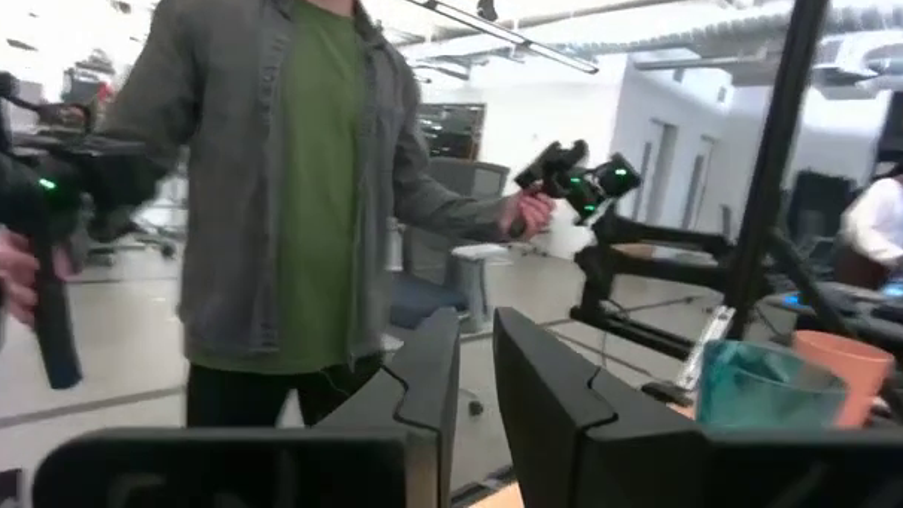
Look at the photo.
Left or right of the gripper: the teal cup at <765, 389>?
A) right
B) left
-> A)
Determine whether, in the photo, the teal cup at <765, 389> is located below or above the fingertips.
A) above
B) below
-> B)
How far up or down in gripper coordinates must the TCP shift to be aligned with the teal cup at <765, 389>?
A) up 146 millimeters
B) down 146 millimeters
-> B)
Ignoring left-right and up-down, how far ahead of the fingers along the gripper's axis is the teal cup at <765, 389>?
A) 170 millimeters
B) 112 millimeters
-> A)
